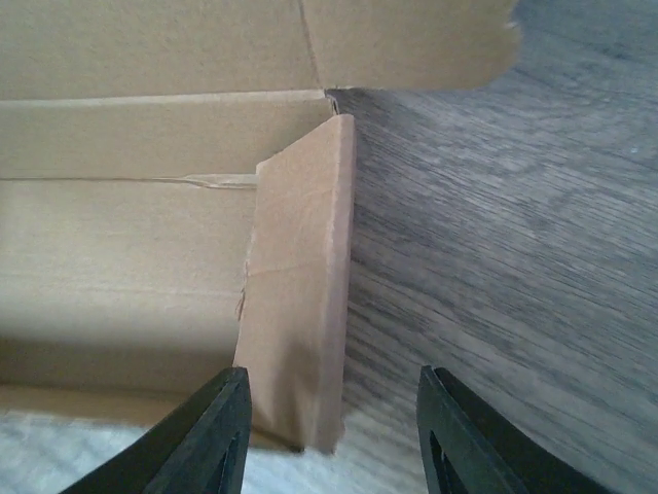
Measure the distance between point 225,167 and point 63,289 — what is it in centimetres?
8.7

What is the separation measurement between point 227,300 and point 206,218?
0.119ft

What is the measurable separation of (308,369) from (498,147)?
0.117 m

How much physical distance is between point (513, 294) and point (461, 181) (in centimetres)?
4.7

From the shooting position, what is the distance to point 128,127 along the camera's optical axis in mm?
137

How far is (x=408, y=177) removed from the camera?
0.162 metres

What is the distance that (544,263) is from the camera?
0.146m

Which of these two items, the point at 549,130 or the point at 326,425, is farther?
the point at 549,130

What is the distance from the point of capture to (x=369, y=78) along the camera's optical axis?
0.100m

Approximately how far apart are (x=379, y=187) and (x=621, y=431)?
11.7 cm

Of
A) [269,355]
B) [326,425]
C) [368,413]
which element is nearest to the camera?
[326,425]

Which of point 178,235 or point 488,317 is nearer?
point 488,317

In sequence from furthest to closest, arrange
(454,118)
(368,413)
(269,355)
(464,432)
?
(454,118) > (368,413) > (269,355) > (464,432)

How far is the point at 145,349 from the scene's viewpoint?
158mm

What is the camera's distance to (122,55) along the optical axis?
10.4cm

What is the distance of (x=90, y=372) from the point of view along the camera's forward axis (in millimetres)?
158

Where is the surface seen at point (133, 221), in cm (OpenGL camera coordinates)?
(-8.4, 1.1, -17.3)

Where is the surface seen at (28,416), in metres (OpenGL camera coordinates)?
(-0.117, -0.066, -0.156)

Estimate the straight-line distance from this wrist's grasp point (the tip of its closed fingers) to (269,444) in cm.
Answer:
2.5

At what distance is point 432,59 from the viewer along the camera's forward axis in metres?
0.088

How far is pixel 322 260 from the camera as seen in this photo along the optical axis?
10.6 cm

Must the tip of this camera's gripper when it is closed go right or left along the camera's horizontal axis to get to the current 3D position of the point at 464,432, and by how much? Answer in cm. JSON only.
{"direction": "right", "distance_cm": 2.1}

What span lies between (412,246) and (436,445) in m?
0.083

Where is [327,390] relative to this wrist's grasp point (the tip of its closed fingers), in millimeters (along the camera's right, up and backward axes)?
(-1, 0, -1)

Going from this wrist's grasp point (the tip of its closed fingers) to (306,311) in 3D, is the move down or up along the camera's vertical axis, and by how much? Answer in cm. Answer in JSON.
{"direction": "up", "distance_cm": 1.7}

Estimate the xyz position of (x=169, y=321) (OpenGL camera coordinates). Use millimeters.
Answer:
(-63, -30, -159)
